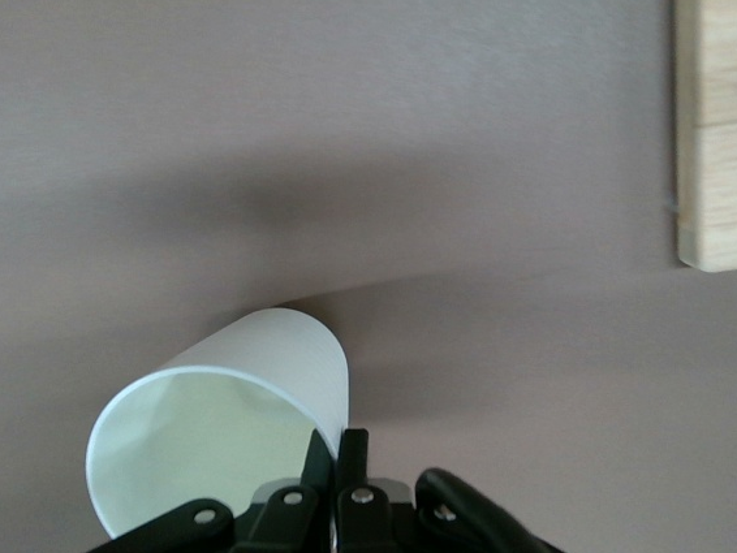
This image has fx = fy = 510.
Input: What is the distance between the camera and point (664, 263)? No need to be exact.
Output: That's 0.20 meters.
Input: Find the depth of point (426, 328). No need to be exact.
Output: About 0.21 meters from the camera.
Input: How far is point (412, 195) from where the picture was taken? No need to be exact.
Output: About 0.20 meters from the camera.
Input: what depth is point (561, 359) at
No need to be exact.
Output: That's 0.22 meters.
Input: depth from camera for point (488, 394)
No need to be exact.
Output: The depth is 0.22 meters.
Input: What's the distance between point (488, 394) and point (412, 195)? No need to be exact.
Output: Roughly 0.09 meters in a straight line.
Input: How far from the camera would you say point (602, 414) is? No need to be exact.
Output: I'd estimate 0.22 meters.
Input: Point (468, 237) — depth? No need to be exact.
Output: Approximately 0.20 meters.
